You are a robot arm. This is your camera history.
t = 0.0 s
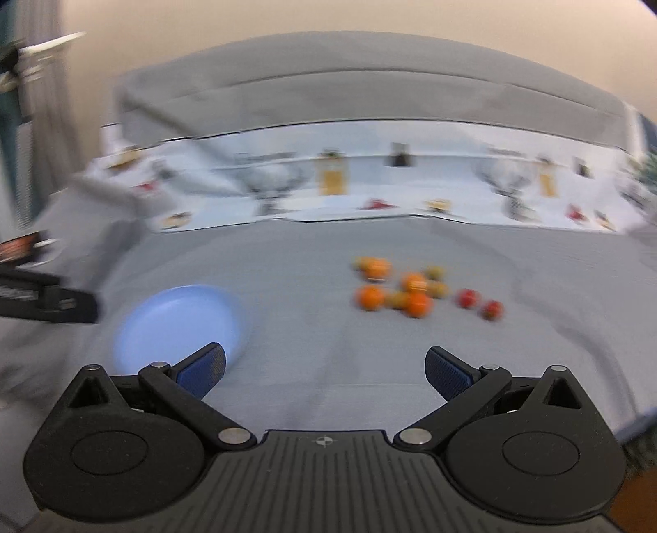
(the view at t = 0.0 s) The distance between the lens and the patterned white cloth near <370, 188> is 28.6 inches.
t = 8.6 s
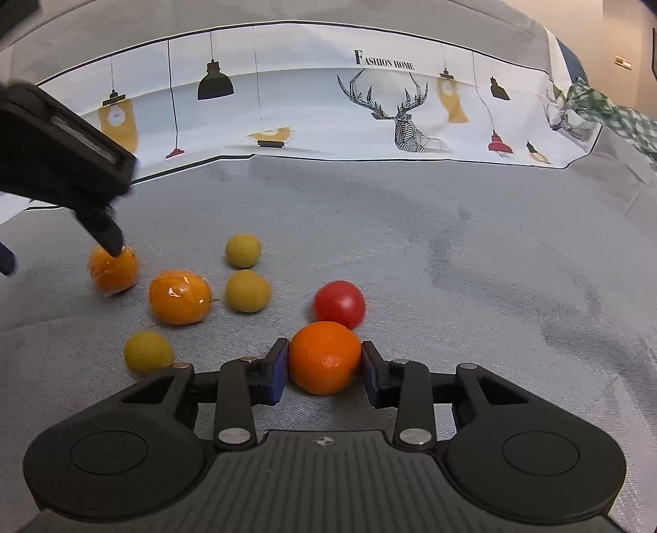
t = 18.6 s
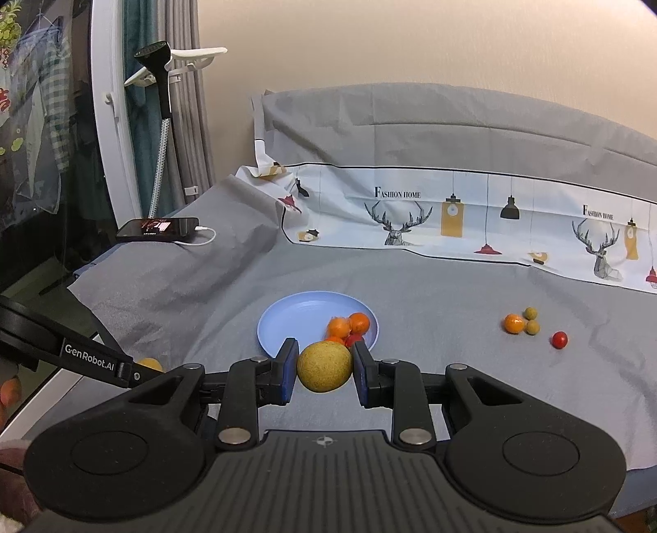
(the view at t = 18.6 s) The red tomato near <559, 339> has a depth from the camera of 16.5 inches.
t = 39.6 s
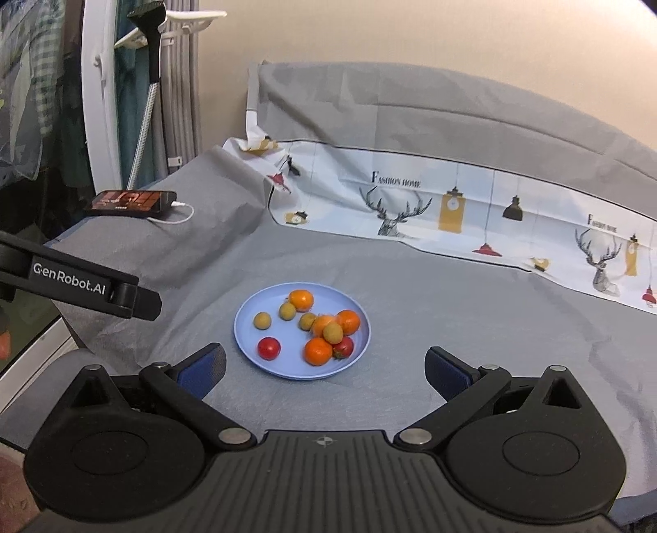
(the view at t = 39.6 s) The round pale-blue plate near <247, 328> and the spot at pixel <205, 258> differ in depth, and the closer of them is the round pale-blue plate near <247, 328>.
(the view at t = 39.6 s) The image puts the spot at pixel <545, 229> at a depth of 25.6 inches.
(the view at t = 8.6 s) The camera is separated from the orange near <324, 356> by 4.6 inches.
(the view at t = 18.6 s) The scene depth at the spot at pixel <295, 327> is 20.4 inches.
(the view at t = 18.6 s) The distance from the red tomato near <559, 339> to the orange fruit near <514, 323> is 3.8 inches.
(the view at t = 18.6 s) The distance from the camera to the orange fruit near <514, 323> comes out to 18.5 inches.
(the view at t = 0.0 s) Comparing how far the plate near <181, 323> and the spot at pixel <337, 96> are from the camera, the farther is the spot at pixel <337, 96>.
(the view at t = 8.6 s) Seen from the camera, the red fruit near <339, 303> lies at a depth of 6.6 inches.
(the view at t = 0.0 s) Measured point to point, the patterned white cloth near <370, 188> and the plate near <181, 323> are 20.8 inches apart.
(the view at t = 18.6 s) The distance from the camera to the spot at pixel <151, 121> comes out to 33.0 inches.
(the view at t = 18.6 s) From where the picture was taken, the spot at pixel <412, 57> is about 29.9 inches away.
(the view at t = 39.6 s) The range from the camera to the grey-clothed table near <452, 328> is 18.8 inches.
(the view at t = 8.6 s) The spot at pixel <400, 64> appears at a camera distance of 17.8 inches.
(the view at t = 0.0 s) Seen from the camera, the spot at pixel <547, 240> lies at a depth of 22.1 inches.
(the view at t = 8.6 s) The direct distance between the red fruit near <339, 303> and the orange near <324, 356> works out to 2.1 inches.
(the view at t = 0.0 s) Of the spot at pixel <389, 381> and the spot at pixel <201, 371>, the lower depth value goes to the spot at pixel <201, 371>.
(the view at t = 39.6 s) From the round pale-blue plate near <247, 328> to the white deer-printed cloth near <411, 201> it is 21.0 inches.
